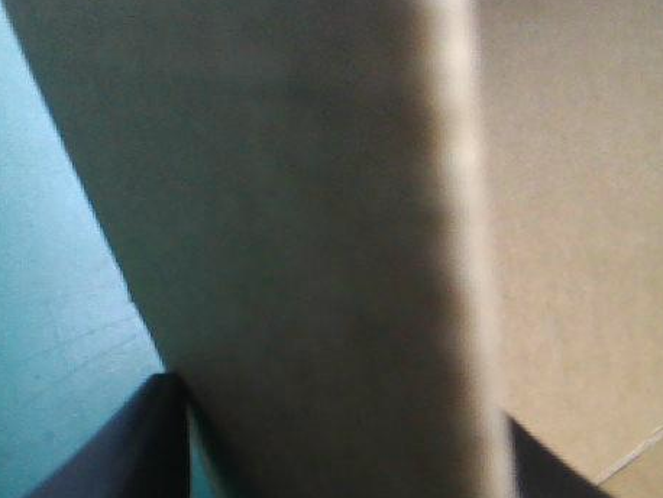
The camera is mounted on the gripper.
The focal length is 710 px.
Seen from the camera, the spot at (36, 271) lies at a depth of 11.7 inches.
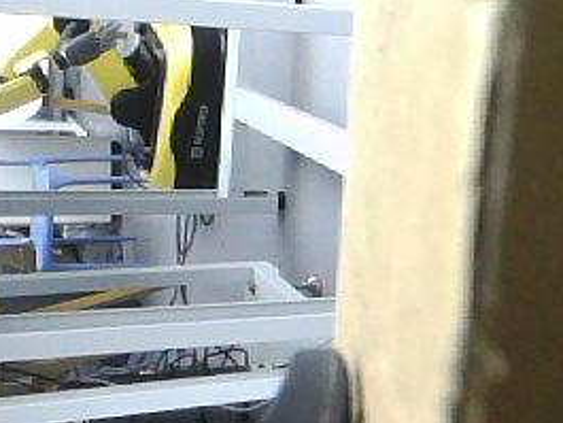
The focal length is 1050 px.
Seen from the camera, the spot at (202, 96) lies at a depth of 123.6 inches.
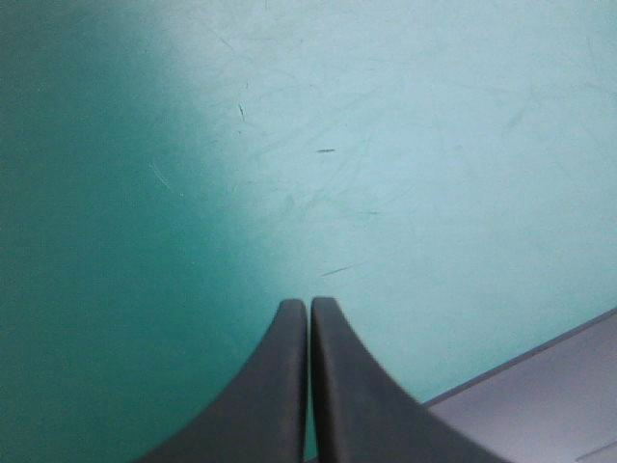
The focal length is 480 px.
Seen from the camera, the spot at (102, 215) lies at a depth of 8.8 inches.
